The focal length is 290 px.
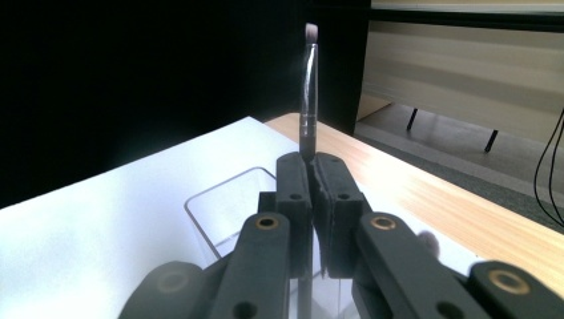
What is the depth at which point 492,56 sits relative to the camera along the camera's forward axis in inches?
42.85

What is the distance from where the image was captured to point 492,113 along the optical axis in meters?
1.17

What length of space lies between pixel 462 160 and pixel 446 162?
82mm

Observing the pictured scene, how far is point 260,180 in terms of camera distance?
21.2cm

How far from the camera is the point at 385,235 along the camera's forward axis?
0.06 meters

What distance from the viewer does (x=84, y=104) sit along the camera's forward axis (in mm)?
601

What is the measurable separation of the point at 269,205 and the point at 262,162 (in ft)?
1.01

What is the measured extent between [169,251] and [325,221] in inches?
9.71

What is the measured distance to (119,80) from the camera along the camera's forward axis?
0.63 m

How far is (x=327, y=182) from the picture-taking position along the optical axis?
83 mm

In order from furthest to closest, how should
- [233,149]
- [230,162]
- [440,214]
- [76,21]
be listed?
[76,21]
[233,149]
[230,162]
[440,214]

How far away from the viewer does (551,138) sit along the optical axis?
3.310 ft

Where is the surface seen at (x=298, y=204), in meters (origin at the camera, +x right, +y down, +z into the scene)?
(0.004, 0.012, 0.075)

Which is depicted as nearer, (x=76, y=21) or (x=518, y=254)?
(x=518, y=254)

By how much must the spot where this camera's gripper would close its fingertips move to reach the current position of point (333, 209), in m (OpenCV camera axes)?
(0.005, 0.007, -0.037)

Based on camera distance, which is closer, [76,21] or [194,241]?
[194,241]

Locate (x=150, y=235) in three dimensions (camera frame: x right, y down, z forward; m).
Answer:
(-0.137, 0.081, 0.303)

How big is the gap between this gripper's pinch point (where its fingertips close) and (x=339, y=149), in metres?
0.34

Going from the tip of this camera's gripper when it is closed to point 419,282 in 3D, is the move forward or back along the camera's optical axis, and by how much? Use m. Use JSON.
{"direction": "back", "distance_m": 0.062}

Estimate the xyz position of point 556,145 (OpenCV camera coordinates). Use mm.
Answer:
(943, -46, 985)

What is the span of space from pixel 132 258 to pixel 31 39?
498 millimetres

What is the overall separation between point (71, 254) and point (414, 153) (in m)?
1.58

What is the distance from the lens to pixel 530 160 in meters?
1.40

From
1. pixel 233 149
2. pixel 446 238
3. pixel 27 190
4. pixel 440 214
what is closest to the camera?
pixel 446 238

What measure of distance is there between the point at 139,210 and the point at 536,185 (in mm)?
1559

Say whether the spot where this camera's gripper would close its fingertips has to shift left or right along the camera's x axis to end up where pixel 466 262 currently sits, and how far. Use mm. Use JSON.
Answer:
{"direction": "right", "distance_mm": 145}

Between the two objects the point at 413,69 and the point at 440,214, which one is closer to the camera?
the point at 440,214
